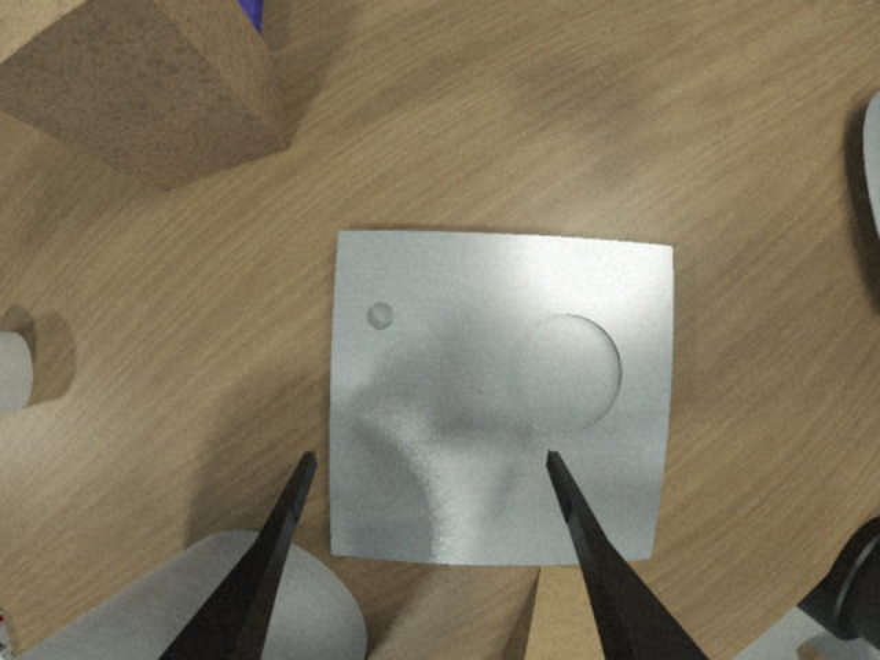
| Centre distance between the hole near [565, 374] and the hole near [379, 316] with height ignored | 3.3 inches |
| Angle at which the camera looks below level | 87° |
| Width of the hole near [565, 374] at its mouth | 2.0 inches |
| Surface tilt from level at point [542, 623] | 43° |
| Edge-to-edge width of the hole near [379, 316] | 0.5 inches |
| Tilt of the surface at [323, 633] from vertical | 2° |
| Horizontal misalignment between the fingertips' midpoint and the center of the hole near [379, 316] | 2.3 inches |
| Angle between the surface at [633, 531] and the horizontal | 0° |
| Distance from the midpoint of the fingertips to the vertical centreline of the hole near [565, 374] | 2.5 inches |
